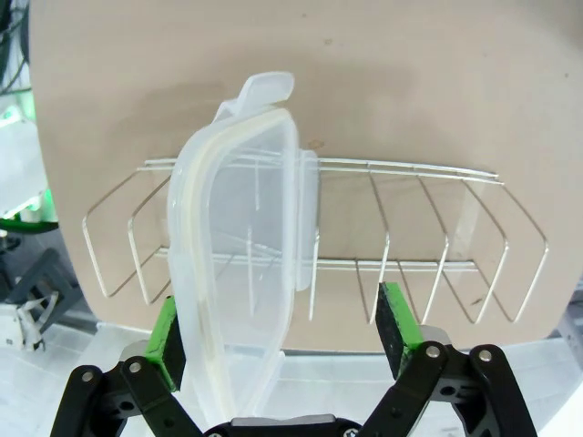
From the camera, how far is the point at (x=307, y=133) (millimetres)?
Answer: 247 millimetres, roughly.
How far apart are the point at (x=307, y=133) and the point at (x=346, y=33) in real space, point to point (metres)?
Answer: It comes to 0.083 metres.
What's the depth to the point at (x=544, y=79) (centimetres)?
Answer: Roughly 19.8 centimetres.
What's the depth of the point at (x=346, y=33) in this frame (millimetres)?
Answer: 211 millimetres from the camera.
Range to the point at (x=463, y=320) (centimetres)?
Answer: Maybe 30.7 centimetres.
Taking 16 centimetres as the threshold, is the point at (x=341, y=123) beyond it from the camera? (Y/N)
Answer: Y
